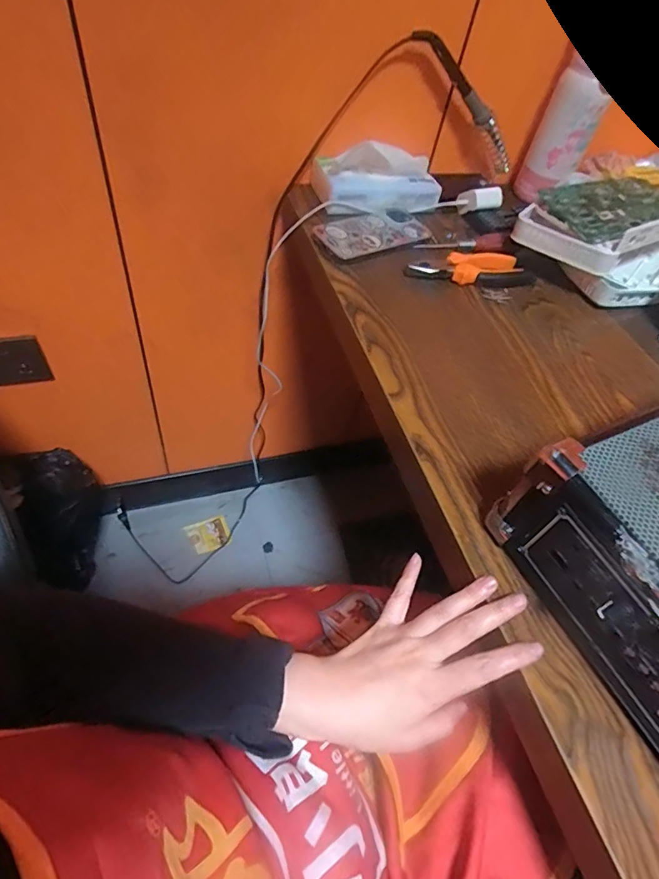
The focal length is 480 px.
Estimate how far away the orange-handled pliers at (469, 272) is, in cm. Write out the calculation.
Edges: (404, 273), (533, 276)
Actual size parallel to the image plane ≈ 14.8 cm
Size in the image = √((533 - 404)² + (276 - 273)²) = 129 px
Depth = focal length × actual size / size in the image = 480 × 14.8 / 129 = 55.1 cm
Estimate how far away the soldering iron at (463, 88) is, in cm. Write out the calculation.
Edges: (418, 30), (510, 169)
Actual size parallel to the image plane ≈ 20.6 cm
Size in the image = √((510 - 418)² + (169 - 30)²) = 167 px
Depth = focal length × actual size / size in the image = 480 × 20.6 / 167 = 59.2 cm
